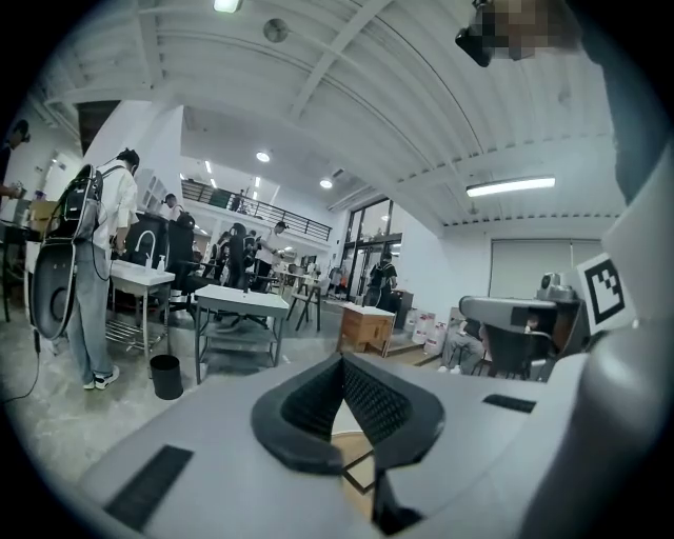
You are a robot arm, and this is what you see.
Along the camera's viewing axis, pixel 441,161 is 1.69 metres out.
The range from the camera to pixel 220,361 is 1.06 metres.
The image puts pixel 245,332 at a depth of 1.29 metres.
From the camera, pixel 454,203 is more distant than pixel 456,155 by 0.99 metres.
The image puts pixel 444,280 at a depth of 3.26 metres.
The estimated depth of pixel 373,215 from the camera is 6.35 metres.
